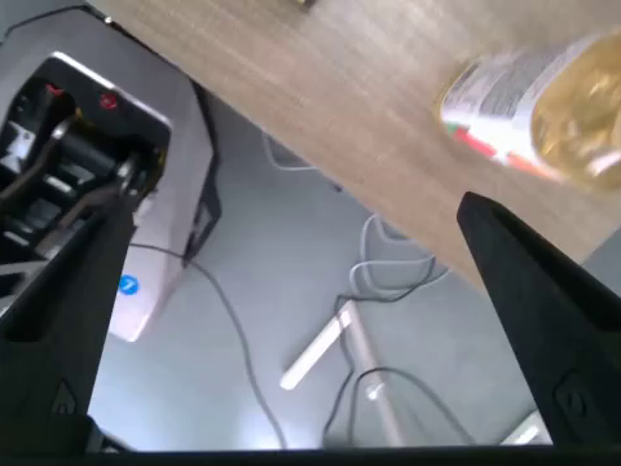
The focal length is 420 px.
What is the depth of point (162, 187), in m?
0.91
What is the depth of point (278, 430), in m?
1.36
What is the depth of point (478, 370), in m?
1.30
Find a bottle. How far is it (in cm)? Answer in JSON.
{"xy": [562, 110], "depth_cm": 18.3}
